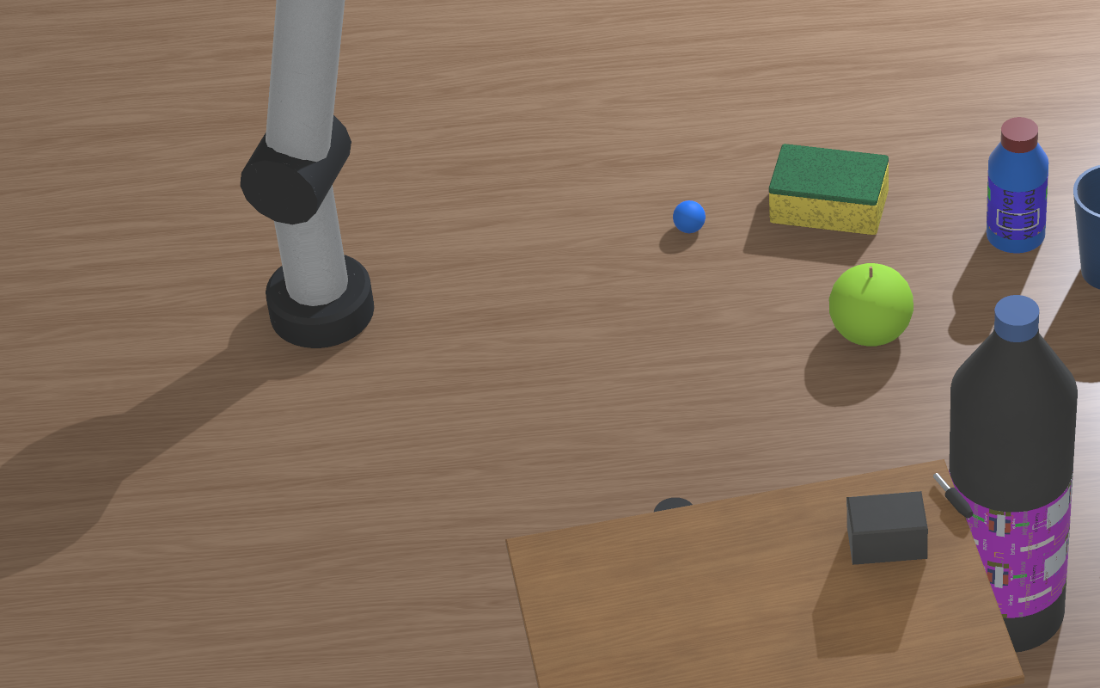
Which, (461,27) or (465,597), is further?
(461,27)

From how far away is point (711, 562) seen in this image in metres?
2.007

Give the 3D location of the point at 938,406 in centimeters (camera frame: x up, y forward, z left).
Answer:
(-5.0, 251.9, -31.0)

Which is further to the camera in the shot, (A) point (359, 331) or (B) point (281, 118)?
(A) point (359, 331)

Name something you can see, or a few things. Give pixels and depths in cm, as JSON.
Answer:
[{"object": "plug", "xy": [955, 498], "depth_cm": 202.0}, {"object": "bottle", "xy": [1017, 467], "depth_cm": 219.4}]

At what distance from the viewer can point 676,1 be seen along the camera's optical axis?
290.9 centimetres

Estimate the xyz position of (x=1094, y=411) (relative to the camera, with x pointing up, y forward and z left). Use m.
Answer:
(-0.053, 2.502, -0.432)

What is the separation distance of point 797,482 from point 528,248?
35.8cm

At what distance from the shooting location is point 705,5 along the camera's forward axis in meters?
2.901

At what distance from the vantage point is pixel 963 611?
196.3 cm

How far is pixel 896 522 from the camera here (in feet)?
6.492

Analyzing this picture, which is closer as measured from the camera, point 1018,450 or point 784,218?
point 1018,450

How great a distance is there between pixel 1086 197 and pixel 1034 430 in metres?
0.461

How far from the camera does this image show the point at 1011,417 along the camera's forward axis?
216.8cm

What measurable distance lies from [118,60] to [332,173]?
0.470 m

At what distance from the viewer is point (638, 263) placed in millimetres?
2663

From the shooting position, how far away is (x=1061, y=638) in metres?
2.341

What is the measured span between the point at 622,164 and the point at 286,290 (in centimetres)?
33.1
